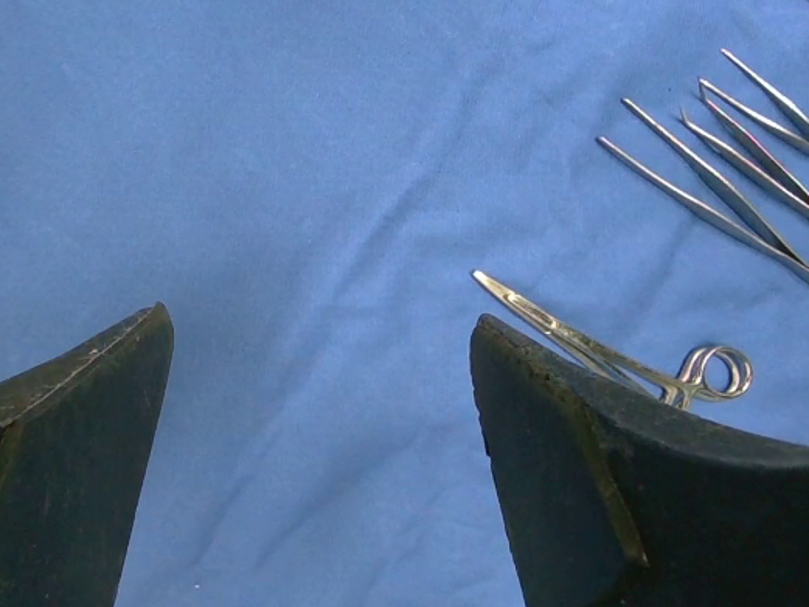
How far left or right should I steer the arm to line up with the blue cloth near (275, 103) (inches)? 0.7 inches to the left, approximately.
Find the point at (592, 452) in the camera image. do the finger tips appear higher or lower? In the camera image, the finger tips appear higher than the point at (592, 452).
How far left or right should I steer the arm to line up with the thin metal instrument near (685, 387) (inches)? 6.5 inches to the right, approximately.
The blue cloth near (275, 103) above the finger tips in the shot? Yes.
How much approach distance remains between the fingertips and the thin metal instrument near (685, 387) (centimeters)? 4.8 centimeters from the fingertips.
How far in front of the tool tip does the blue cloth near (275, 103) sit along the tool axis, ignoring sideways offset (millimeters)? About 114 millimeters.
